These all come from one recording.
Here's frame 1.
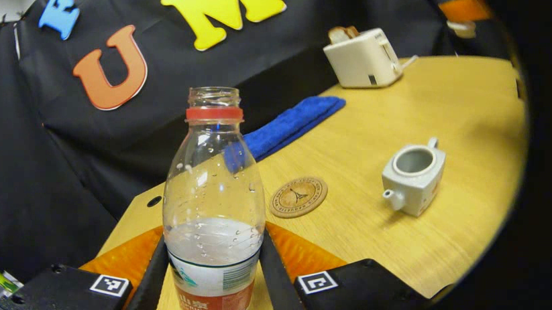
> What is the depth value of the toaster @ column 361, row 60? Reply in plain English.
The picture puts the toaster @ column 361, row 60 at a depth of 477 mm.
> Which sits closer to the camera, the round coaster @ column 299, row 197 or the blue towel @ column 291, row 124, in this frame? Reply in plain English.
Weighing the round coaster @ column 299, row 197 against the blue towel @ column 291, row 124 for camera distance, the nearer is the round coaster.
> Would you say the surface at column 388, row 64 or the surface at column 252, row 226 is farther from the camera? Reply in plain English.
When the surface at column 388, row 64 and the surface at column 252, row 226 are compared by camera distance, the farther is the surface at column 388, row 64.
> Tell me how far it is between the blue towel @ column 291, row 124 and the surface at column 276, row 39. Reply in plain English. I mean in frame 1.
A straight line from the blue towel @ column 291, row 124 to the surface at column 276, row 39 would be 308 mm long.
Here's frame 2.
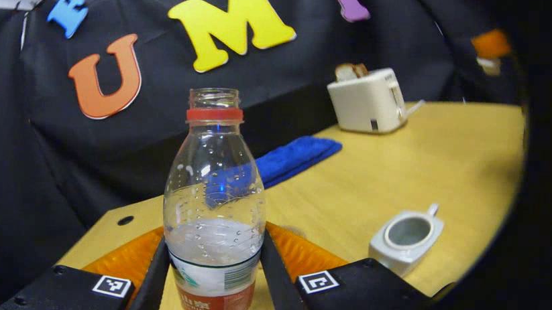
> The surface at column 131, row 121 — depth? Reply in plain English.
The camera sees the surface at column 131, row 121 at a depth of 520 mm.
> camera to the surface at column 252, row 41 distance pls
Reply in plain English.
In this image, the depth of the surface at column 252, row 41 is roughly 542 mm.
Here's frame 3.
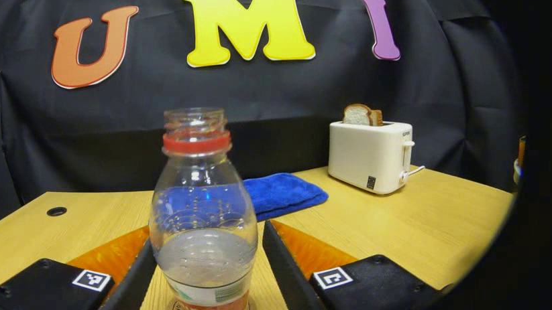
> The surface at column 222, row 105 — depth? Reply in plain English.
In this image, the depth of the surface at column 222, row 105 is roughly 457 mm.
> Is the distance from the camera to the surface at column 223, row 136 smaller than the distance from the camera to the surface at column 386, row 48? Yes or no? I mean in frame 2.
yes
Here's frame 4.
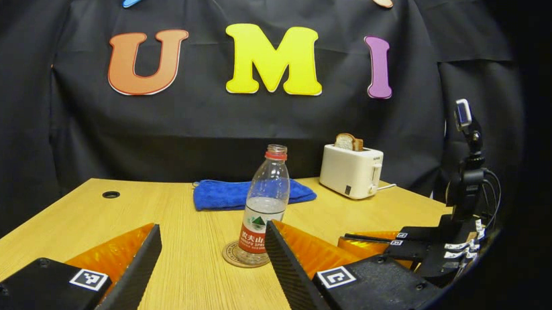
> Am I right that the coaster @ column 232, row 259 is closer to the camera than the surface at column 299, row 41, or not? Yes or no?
yes
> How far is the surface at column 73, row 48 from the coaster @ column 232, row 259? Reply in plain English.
Between the surface at column 73, row 48 and the coaster @ column 232, row 259, the distance is 903 mm.
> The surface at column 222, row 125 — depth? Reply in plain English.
From where the picture was taken, the surface at column 222, row 125 is about 639 mm away.
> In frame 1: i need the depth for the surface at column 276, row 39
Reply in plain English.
The distance from the camera to the surface at column 276, row 39 is 561 mm.
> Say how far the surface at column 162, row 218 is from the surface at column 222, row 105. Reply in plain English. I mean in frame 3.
The estimated distance from the surface at column 222, row 105 to the surface at column 162, row 218 is 409 mm.
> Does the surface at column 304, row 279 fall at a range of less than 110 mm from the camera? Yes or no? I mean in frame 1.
yes
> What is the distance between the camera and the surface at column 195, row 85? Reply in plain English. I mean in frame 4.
The range from the camera to the surface at column 195, row 85 is 604 mm.
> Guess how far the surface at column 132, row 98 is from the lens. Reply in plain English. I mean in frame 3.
The scene depth at the surface at column 132, row 98 is 397 mm.
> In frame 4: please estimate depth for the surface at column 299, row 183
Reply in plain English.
The camera's distance to the surface at column 299, row 183 comes out to 737 mm.
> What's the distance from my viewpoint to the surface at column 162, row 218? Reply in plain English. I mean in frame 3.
The surface at column 162, row 218 sits 88 mm from the camera.
